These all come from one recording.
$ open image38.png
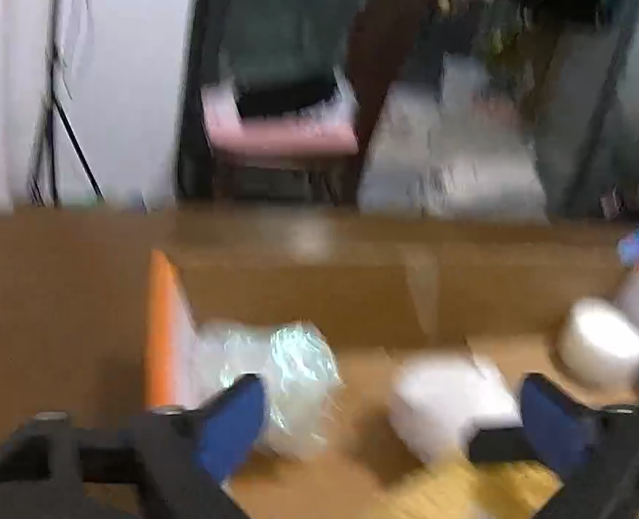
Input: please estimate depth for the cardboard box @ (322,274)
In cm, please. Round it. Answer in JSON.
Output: {"answer_cm": 28}
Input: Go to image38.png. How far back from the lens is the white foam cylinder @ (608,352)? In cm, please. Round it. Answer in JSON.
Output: {"answer_cm": 31}
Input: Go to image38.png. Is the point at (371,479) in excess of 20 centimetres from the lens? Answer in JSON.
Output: {"answer": true}
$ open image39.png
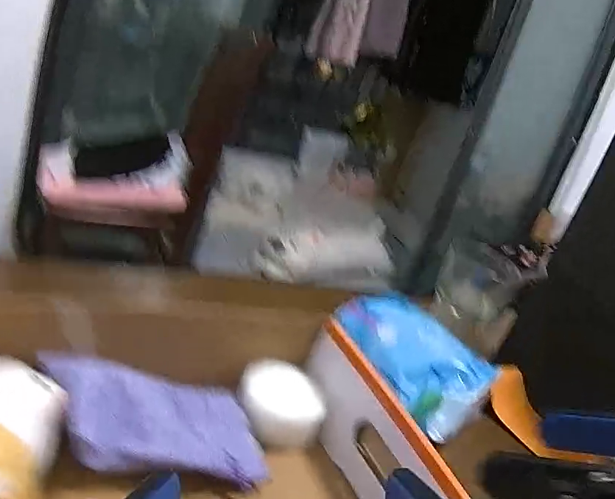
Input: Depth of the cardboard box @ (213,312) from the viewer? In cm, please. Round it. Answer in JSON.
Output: {"answer_cm": 36}
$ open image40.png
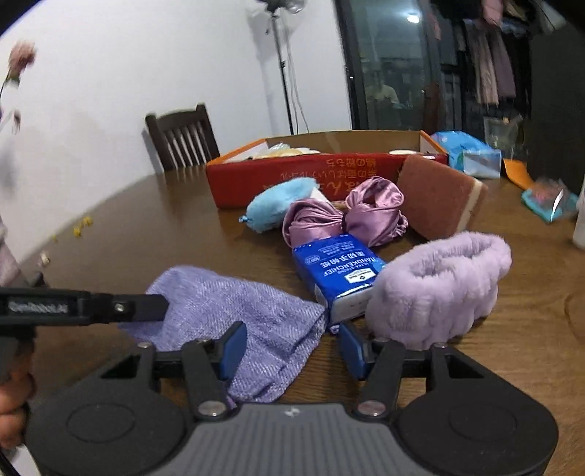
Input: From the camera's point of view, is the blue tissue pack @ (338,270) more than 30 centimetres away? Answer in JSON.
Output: {"answer": false}
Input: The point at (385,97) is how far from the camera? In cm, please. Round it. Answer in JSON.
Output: {"answer_cm": 162}
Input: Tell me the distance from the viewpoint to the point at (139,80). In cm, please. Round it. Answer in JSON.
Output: {"answer_cm": 74}
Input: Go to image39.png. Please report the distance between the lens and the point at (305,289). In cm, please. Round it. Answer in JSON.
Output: {"answer_cm": 58}
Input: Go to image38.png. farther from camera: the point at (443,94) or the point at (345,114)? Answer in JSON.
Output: {"answer": "point at (443,94)"}
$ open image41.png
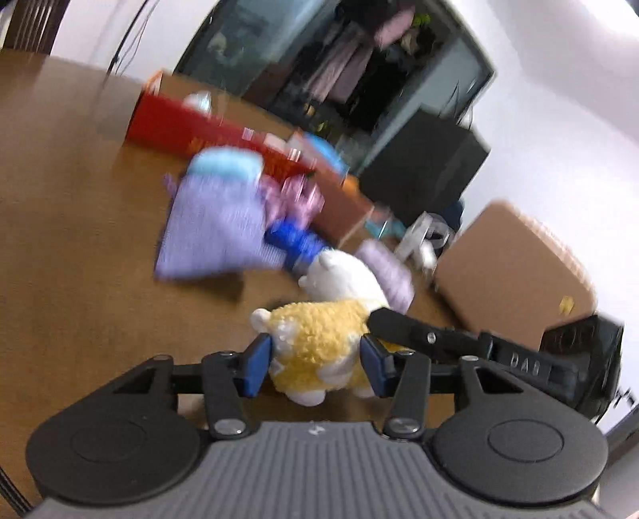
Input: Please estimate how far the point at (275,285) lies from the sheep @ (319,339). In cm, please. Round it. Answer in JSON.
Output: {"answer_cm": 14}
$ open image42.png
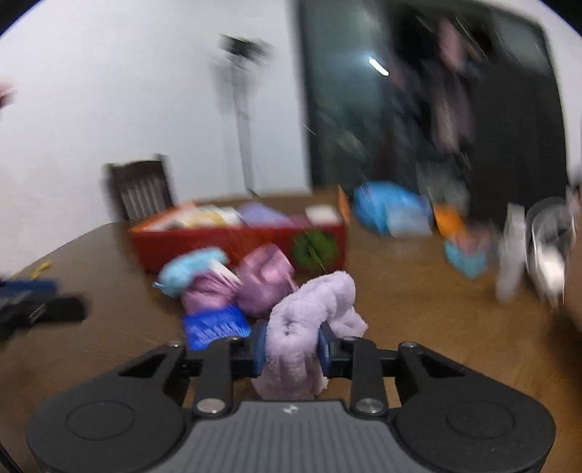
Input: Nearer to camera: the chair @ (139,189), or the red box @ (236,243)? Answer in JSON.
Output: {"answer": "red box"}
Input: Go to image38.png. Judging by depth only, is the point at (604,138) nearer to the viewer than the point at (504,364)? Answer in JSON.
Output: {"answer": false}
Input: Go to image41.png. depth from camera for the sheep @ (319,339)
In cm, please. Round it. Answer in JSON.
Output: {"answer_cm": 14}
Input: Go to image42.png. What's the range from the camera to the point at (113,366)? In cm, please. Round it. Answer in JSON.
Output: {"answer_cm": 20}
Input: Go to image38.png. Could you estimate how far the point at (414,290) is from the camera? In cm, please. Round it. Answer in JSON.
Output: {"answer_cm": 30}
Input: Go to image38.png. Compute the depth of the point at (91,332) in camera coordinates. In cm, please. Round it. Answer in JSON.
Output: {"answer_cm": 30}
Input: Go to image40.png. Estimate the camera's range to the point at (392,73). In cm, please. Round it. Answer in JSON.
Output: {"answer_cm": 149}
